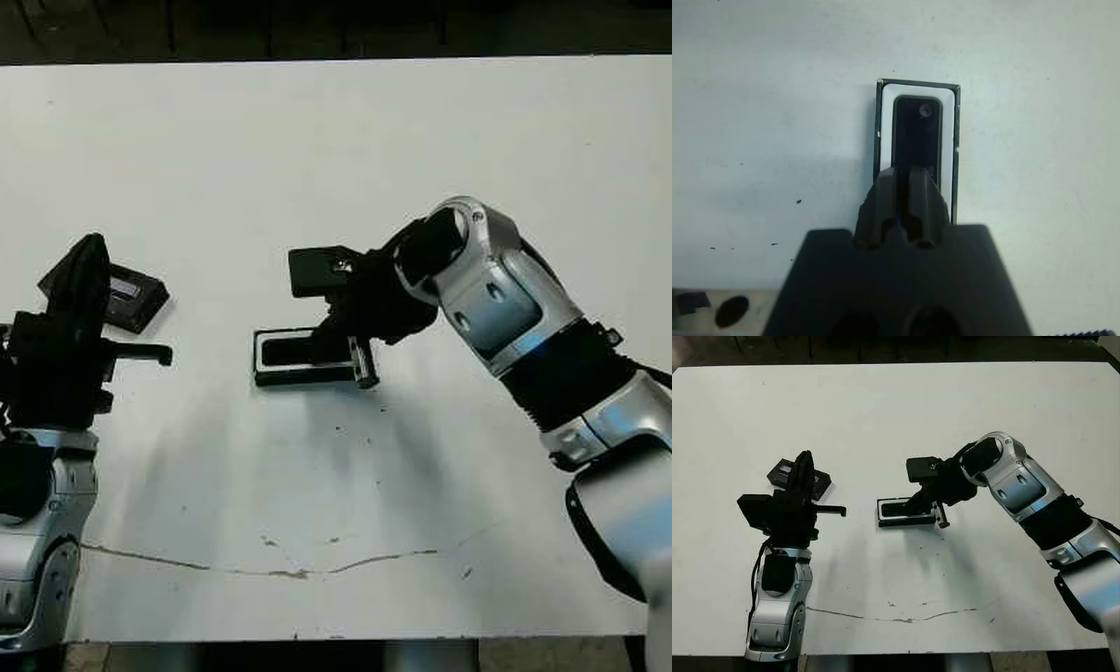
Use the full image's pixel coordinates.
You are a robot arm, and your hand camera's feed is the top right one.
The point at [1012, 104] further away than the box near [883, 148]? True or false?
true
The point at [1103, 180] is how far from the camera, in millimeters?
158 millimeters
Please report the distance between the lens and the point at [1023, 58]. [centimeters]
15.1 centimeters
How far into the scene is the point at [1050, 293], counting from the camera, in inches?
5.9 inches
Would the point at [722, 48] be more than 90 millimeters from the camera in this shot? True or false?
true
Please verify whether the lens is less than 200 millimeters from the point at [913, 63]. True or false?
true
